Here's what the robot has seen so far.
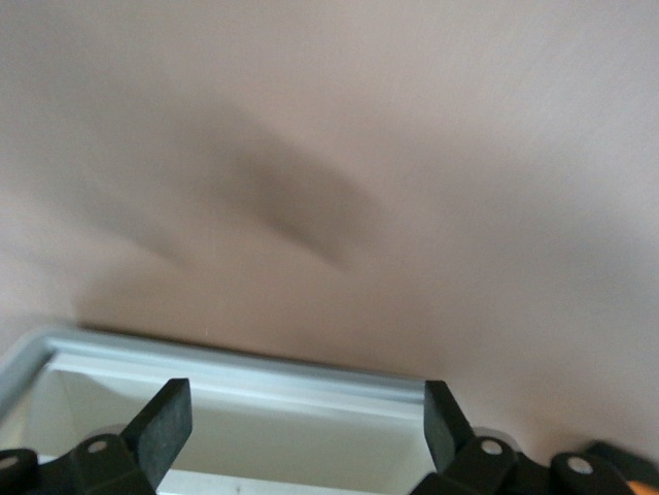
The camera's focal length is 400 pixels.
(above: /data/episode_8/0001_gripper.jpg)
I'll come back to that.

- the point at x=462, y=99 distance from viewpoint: 18 cm.
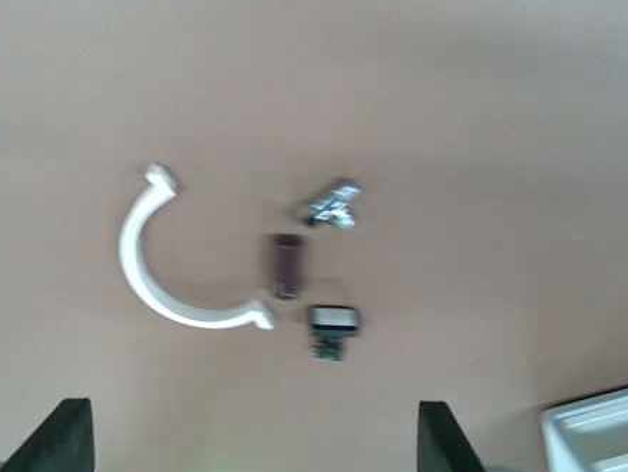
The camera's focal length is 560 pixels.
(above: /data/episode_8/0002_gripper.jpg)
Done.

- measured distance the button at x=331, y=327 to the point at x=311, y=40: 28 cm.
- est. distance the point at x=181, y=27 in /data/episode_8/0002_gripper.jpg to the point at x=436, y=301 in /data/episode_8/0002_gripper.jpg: 37 cm.
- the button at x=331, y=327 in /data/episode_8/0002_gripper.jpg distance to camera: 57 cm.
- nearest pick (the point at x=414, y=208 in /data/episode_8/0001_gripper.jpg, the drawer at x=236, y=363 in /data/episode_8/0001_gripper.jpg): The point at x=414, y=208 in /data/episode_8/0001_gripper.jpg.
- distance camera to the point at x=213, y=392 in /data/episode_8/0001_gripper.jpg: 26 cm.
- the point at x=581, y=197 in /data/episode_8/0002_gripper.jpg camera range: 56 cm.
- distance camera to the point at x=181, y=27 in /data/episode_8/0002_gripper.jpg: 47 cm.
